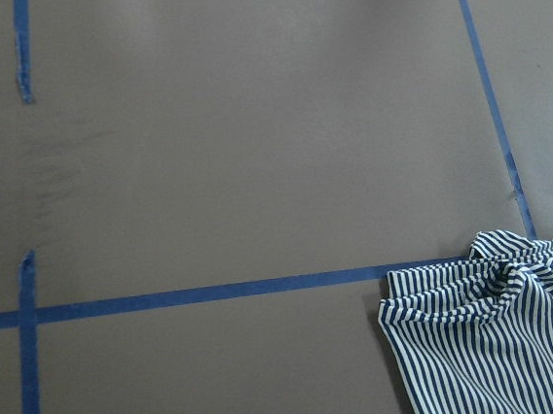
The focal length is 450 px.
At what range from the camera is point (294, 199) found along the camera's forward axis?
13.71 inches

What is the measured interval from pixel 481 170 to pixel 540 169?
0.224 ft

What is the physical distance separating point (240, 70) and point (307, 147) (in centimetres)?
8.2

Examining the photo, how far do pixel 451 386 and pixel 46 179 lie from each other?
1.062 ft

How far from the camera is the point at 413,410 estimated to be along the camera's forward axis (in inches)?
12.98

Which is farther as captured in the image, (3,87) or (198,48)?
(198,48)

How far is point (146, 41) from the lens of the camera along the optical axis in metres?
0.350

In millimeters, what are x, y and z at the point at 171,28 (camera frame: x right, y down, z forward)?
(-83, -141, 358)

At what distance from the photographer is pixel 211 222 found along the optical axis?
327 mm

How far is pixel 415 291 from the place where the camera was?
349 millimetres

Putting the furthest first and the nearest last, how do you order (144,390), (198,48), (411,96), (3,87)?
(411,96) → (198,48) → (3,87) → (144,390)

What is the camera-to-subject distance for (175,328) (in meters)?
0.303

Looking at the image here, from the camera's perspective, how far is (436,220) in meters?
0.376

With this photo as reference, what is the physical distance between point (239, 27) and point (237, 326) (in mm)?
239

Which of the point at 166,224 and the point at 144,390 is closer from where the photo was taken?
the point at 144,390

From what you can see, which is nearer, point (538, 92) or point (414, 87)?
point (414, 87)

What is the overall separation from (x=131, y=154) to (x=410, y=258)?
8.96 inches

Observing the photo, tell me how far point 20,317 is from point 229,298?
12.9 centimetres

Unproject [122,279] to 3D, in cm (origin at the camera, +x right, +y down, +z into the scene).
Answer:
(-10.2, 4.8, 30.2)

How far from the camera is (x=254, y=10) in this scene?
0.383 m

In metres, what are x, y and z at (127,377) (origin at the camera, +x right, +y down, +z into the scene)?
(-0.094, 0.108, 0.288)

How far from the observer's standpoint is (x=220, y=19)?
37.2cm

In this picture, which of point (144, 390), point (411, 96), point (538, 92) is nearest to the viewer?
point (144, 390)
